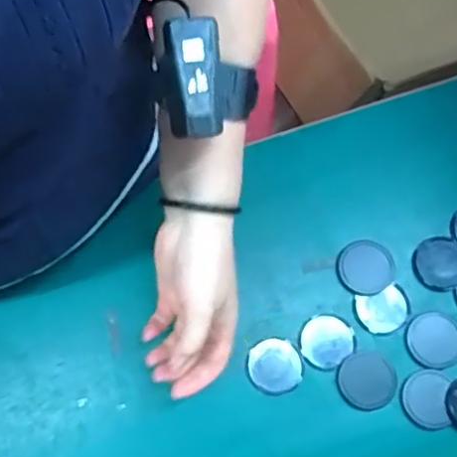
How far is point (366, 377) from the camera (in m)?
0.50
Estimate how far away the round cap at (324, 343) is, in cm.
51.1
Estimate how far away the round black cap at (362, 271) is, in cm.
52.7
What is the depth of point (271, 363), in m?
0.51
